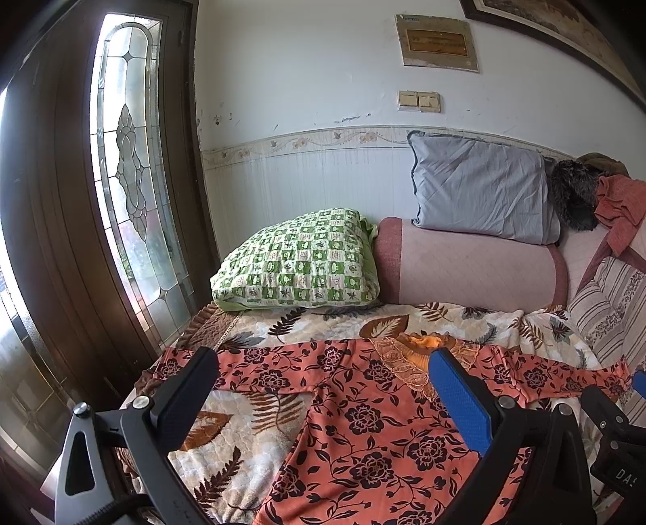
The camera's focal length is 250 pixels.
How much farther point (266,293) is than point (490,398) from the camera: 64.6 cm.
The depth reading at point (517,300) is 66.3 cm.
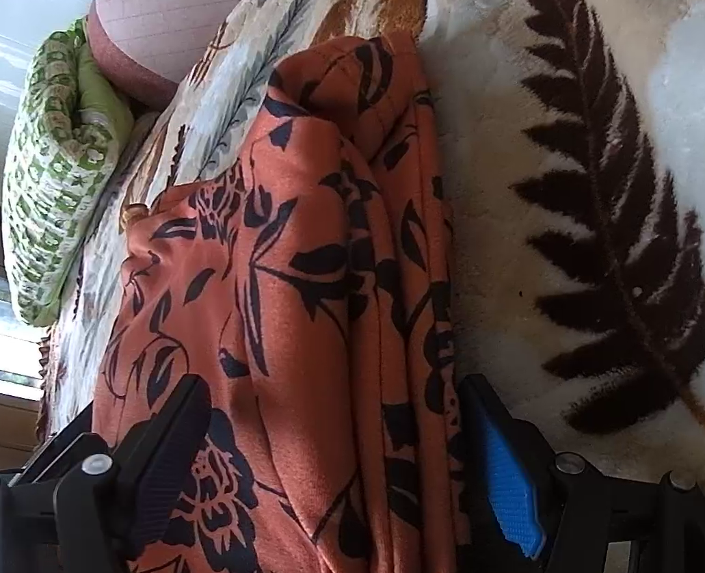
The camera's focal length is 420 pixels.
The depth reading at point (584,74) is 11.3 cm.
